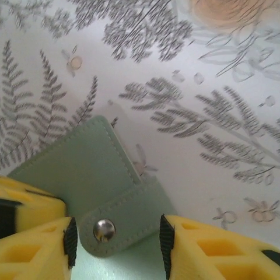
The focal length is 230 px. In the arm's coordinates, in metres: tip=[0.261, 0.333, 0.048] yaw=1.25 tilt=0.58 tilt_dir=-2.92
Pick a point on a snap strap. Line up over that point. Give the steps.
Snap strap: at (132, 215)
Where the gripper would land: (127, 218)
Offset right in the image ≈ 0.003 m
Offset up in the image ≈ 0.001 m
Image right, in the arm's axes = (cos(yaw), sin(yaw)) = (cos(1.25), sin(1.25)) = (0.315, 0.949)
Image up, in the arm's axes = (-sin(yaw), cos(yaw)) = (-0.949, 0.315)
Move = offset right × image right + offset up × image up = 0.003 × (0.315, 0.949) + 0.001 × (-0.949, 0.315) = (0.000, 0.003) m
Target = tip + move = (0.261, 0.333) + (0.000, 0.003) = (0.261, 0.336) m
Distance to move = √(0.000² + 0.003²) = 0.003 m
Lined up already (within 0.02 m)? 0.003 < 0.02, so yes
